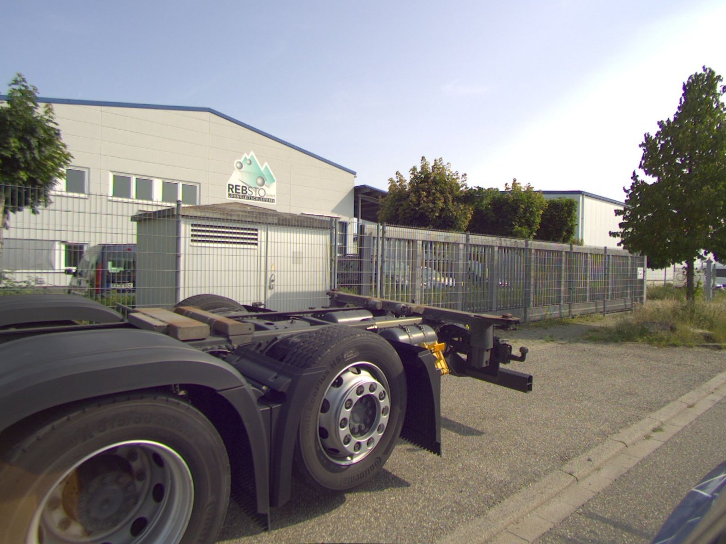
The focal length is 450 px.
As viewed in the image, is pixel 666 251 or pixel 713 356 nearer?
pixel 713 356

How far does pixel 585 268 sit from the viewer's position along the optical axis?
13.8 metres

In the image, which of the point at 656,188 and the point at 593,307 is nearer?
the point at 656,188

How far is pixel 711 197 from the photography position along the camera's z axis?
10.2 metres

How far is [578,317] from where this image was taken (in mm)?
12876

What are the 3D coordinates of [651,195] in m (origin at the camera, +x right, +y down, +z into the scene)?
(6.95, -1.79, 11.17)

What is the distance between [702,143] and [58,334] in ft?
40.9

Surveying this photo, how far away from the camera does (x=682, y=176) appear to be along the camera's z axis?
429 inches

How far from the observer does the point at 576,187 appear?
36546 mm

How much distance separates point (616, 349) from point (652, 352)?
539 millimetres

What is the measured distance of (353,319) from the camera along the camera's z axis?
4.20 m

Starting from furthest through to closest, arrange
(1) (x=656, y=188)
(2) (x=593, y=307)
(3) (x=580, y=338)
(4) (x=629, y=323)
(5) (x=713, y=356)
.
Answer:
(2) (x=593, y=307), (1) (x=656, y=188), (4) (x=629, y=323), (3) (x=580, y=338), (5) (x=713, y=356)

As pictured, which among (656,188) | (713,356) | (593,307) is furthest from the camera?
(593,307)

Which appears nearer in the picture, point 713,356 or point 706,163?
point 713,356

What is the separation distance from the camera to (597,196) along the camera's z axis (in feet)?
125

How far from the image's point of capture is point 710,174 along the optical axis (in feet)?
34.0

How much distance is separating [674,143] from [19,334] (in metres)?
12.8

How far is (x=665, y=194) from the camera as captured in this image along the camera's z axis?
1069 centimetres

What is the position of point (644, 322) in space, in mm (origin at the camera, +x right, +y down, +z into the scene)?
(5854, 1015, 9673)

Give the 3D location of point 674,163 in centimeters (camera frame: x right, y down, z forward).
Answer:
(737, -249, 1098)

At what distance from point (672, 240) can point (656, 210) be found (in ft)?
2.68

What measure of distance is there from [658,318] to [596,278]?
13.0ft

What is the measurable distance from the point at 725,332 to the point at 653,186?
141 inches
